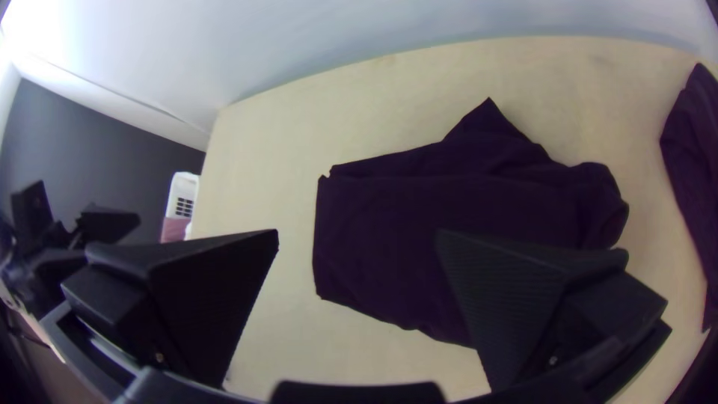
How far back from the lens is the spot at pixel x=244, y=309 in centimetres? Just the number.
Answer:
7.3
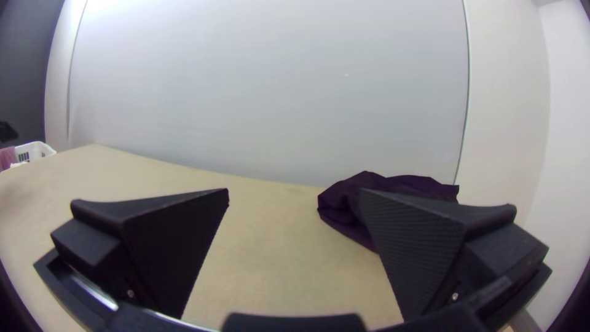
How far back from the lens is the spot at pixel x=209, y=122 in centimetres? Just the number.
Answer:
60.5
